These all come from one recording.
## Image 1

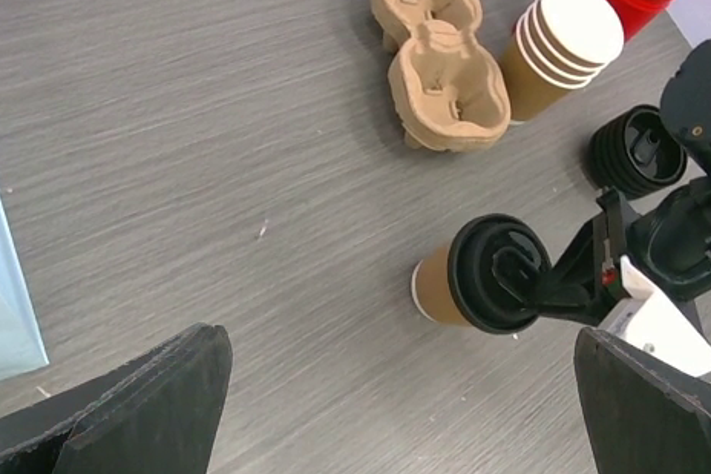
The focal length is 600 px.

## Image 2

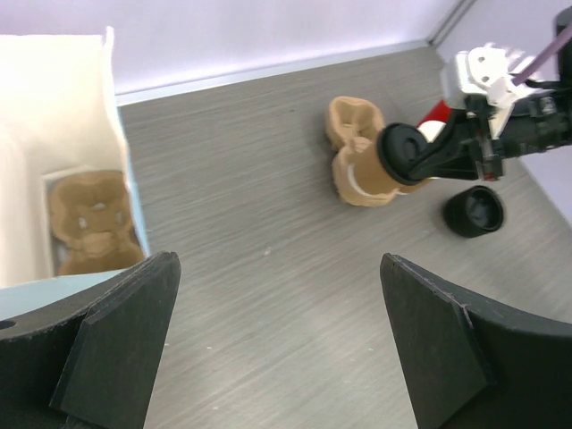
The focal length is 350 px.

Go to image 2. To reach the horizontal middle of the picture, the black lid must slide left.
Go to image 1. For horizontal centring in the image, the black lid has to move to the left.
